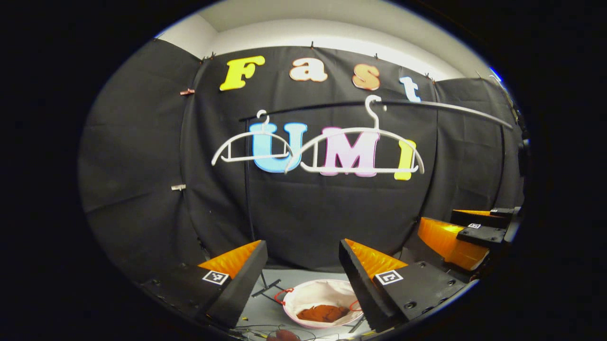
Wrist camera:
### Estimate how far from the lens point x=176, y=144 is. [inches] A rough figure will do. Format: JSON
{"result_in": 28}

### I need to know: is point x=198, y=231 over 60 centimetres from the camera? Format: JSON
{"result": true}

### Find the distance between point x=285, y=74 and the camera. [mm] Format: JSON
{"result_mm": 738}

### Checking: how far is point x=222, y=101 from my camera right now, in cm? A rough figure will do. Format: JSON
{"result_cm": 76}

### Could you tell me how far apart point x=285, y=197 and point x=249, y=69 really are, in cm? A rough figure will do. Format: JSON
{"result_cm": 98}

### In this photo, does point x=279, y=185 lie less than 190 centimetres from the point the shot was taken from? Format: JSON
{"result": true}

